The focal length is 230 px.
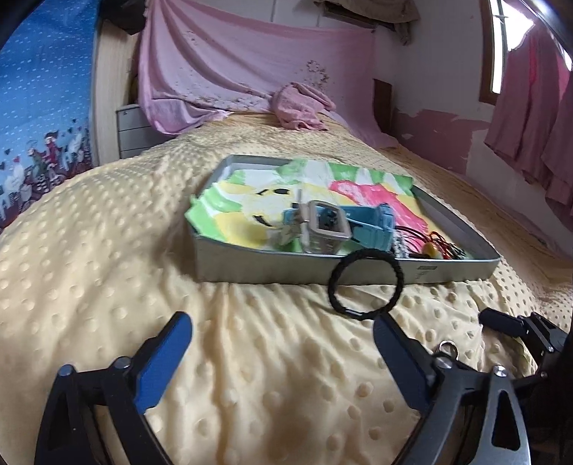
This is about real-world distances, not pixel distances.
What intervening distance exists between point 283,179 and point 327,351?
0.896 feet

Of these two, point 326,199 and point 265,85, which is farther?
point 265,85

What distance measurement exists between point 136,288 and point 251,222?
0.423ft

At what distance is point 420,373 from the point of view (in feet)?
0.190

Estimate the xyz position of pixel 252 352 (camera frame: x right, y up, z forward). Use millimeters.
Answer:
(-18, -64, 111)

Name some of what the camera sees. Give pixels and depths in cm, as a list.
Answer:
- crumpled pink cloth (300, 108): 108.5 cm
- pink sheet (248, 66): 123.0 cm
- bright painted paper (362, 190): 36.3 cm
- metal tray (272, 266): 14.8 cm
- yellow dotted blanket (98, 274): 12.7 cm
- small grey-framed box (326, 232): 17.5 cm

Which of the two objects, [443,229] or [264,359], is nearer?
[264,359]

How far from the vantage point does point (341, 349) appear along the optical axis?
122 millimetres

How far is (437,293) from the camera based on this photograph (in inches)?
7.01

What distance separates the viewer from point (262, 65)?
126.3 cm

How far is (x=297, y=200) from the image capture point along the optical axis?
0.295 meters

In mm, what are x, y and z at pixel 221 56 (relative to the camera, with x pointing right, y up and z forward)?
(-409, 1163, 1145)

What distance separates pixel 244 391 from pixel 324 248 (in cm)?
12.1

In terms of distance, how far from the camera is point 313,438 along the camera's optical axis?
78mm

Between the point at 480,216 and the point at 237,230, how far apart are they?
2.787 ft

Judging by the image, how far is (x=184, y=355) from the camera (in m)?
0.100

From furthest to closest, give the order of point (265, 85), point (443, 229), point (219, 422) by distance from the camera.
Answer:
point (265, 85), point (443, 229), point (219, 422)

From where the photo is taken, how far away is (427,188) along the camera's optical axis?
0.762m
